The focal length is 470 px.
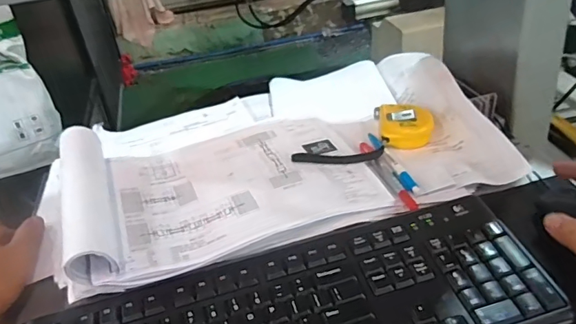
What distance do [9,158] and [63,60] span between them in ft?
4.615

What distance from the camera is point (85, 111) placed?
2.003 meters

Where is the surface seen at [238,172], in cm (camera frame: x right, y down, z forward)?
(-5.5, 1.2, 51.9)

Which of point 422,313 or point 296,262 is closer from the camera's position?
point 422,313

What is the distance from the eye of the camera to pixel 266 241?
437mm

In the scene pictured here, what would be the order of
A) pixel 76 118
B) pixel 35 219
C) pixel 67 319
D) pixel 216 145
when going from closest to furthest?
pixel 67 319, pixel 35 219, pixel 216 145, pixel 76 118

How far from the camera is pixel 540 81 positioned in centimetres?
57.9

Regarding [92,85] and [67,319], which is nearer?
[67,319]

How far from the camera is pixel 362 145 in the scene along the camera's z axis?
572 mm

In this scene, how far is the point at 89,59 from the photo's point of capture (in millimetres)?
2377

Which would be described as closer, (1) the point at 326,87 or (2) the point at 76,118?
(1) the point at 326,87

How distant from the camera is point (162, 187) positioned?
51.7 centimetres

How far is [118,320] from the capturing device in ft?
1.289

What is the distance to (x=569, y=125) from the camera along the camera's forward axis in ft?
4.299

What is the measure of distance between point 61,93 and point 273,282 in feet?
5.493

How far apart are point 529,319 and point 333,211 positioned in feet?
0.616

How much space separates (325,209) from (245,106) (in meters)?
0.258

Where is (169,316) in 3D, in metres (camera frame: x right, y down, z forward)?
(-0.099, 0.130, 0.391)

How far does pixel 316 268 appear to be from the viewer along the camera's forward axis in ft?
1.359

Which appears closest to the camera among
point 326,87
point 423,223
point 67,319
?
point 67,319

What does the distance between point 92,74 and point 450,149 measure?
2206mm

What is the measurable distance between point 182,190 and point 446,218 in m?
0.276

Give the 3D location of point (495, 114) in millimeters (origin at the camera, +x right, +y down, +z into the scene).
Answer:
(267, -61, 599)
